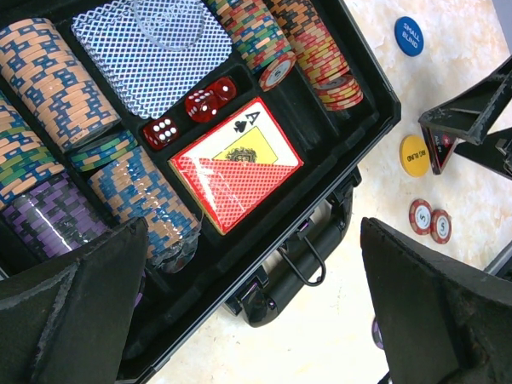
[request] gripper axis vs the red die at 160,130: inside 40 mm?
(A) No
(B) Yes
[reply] (A) No
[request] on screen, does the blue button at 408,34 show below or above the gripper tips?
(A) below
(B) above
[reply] (B) above
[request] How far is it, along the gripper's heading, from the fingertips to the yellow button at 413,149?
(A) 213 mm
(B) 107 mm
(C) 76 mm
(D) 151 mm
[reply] (A) 213 mm
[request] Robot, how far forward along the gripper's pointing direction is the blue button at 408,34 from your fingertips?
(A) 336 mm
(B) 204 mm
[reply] (A) 336 mm
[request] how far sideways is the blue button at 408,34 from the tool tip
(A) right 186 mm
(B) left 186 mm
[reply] (A) right 186 mm
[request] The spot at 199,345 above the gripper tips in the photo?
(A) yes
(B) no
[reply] (B) no
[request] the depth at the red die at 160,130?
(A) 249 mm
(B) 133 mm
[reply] (A) 249 mm
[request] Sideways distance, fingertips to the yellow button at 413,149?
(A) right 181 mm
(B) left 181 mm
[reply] (A) right 181 mm
